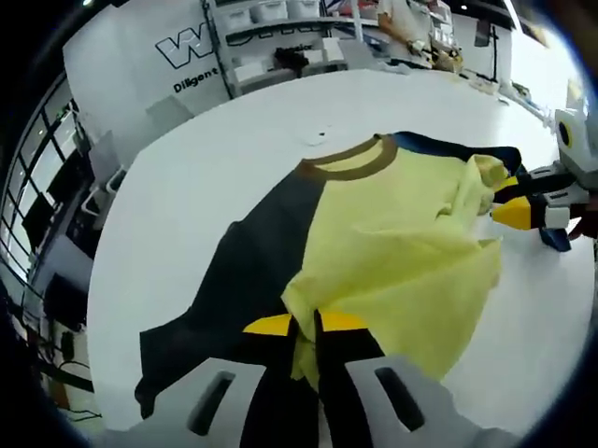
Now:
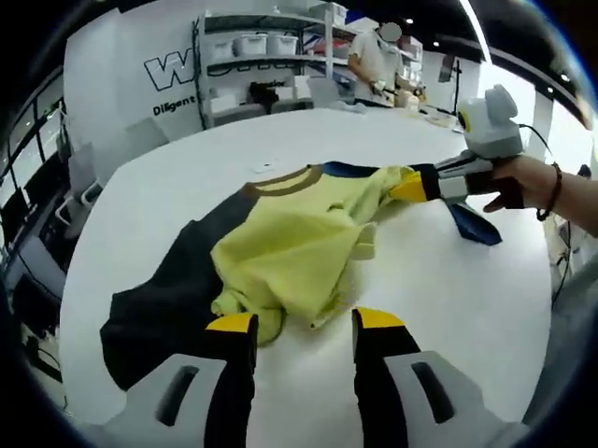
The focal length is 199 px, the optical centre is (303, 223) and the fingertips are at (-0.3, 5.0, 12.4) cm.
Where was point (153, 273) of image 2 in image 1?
[191, 305]
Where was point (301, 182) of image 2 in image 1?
[374, 160]
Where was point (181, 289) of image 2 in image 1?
[234, 336]
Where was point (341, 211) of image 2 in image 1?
[452, 220]
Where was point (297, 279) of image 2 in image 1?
[415, 334]
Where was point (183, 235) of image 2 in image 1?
[226, 246]
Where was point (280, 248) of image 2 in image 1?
[380, 284]
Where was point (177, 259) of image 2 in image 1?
[222, 285]
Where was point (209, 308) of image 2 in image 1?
[289, 373]
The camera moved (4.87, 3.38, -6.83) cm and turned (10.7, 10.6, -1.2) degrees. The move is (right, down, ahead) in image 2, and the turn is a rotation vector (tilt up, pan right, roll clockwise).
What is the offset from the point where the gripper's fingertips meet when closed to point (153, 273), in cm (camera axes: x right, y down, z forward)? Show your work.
In image 1: (191, 305)
Lens distortion: significant, but it mostly cancels in the depth
Corrected for the turn = (191, 305) rotated by (-10.7, -10.6, 1.2) degrees = (116, 366)
Shift in y = 366 - 273 = 93 px
Pixels from centre = 366 - 223 = 143 px
Depth = (focal length * move down - pixels from centre * move ahead) / shift = (199 * 3.38 - 143 * (-6.83)) / 93 = (672.62 - (-976.69)) / 93 = 1649.31 / 93 = 17.7 cm
Right of the camera: about -17.4 cm
Down from the camera: about 5.8 cm
From the fingertips = (right, down, depth) - fingertips = (-17.4, 5.8, 17.7) - (-0.3, 5.0, 12.4) = (-17.1, 0.8, 5.3) cm
Would closing now pinch that exact spot? no
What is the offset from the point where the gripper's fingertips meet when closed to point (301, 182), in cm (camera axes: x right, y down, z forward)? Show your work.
In image 1: (374, 160)
Lens distortion: too large to triangulate
Depth by eye: about 31.7 cm
Right of the camera: about -0.3 cm
Down from the camera: about -6.7 cm
From the fingertips = (right, down, depth) - fingertips = (-0.3, -6.7, 31.7) - (-0.3, 5.0, 12.4) = (0.0, -11.7, 19.3) cm
Would closing now pinch that exact spot? no
